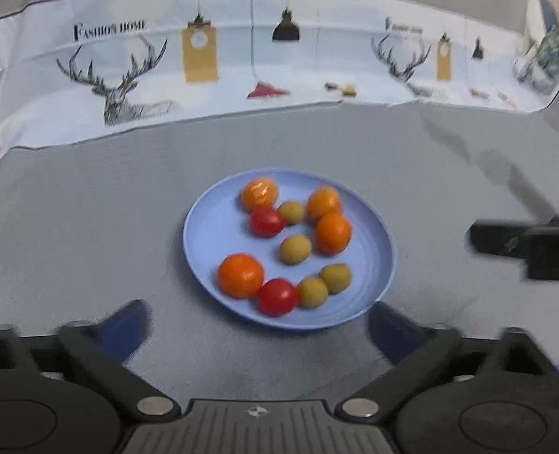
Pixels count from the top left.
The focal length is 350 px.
### Determine whether point (330, 298) or point (184, 88) is closer to the camera.
Point (330, 298).

### What distance separates the grey cloth located at (82, 235) from point (54, 341)? Round it.
27 cm.

### Tell me the distance between point (102, 375) and point (292, 49). Round it.
67 cm.

### How far back from the lens is point (54, 341)? Round it.
8 cm.

